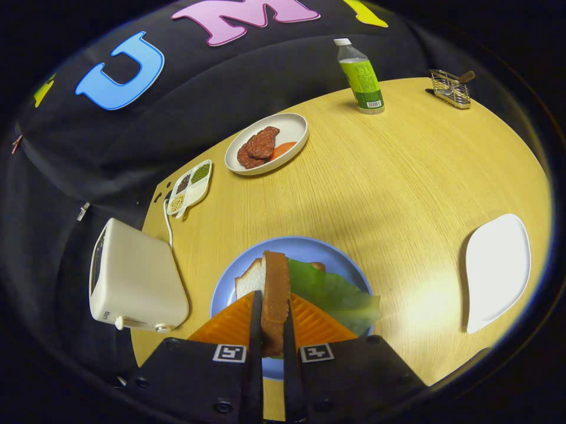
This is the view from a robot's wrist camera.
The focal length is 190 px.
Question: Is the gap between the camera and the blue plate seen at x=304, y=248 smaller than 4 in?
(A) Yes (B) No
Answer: B

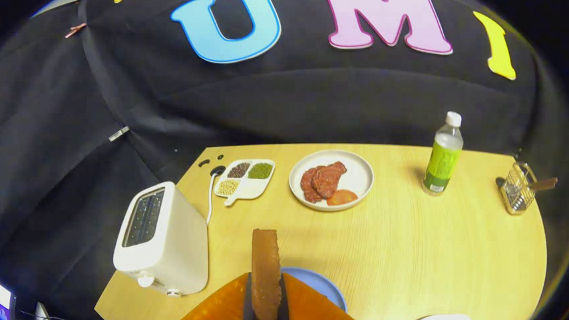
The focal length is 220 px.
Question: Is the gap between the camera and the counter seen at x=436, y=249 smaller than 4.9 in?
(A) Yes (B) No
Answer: B

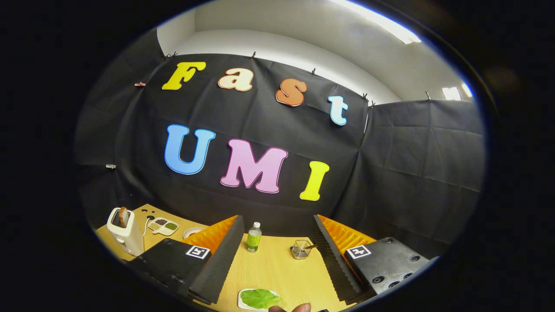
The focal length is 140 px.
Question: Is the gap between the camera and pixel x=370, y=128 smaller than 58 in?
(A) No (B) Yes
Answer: B

